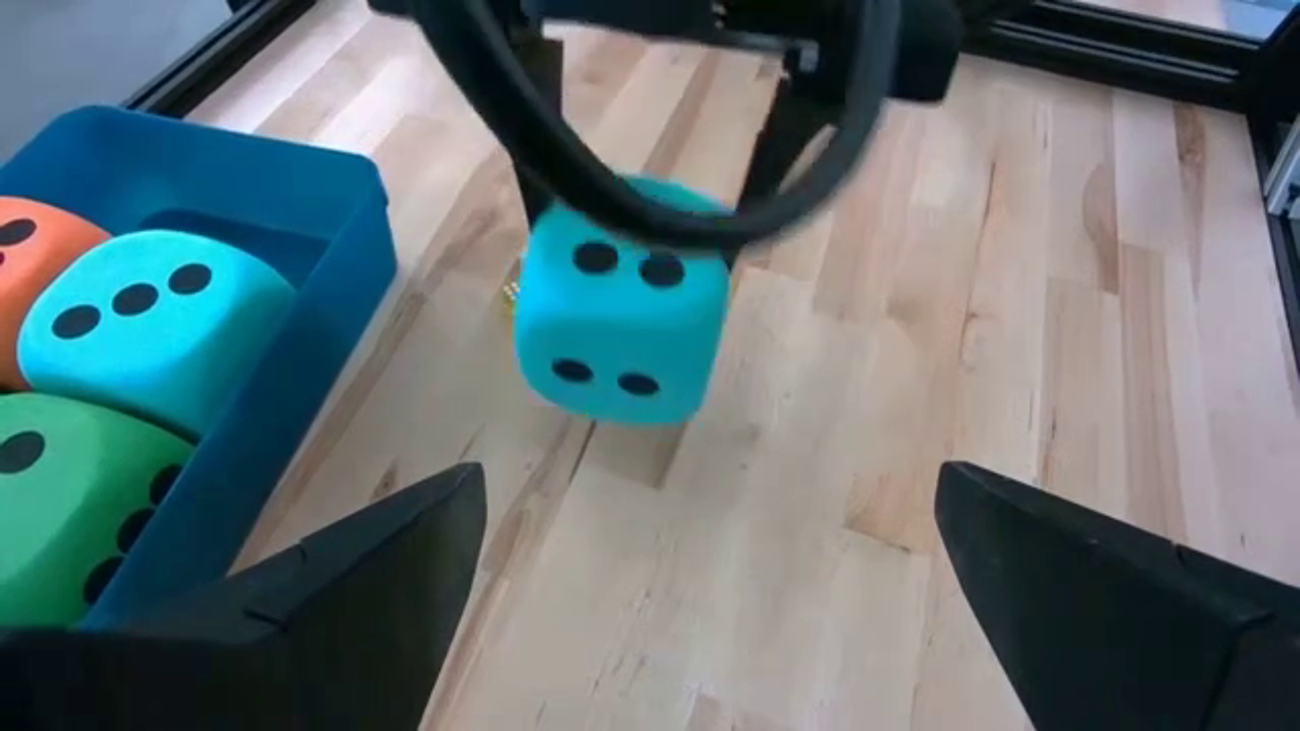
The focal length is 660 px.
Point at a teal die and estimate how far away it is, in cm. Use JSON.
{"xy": [620, 307], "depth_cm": 23.8}
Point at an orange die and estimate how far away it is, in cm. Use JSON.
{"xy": [47, 236], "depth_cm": 28.9}
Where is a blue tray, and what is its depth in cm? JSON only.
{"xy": [143, 171], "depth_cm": 38.4}
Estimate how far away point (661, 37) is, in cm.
22.8
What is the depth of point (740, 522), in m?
0.316
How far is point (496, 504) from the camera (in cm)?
31.8
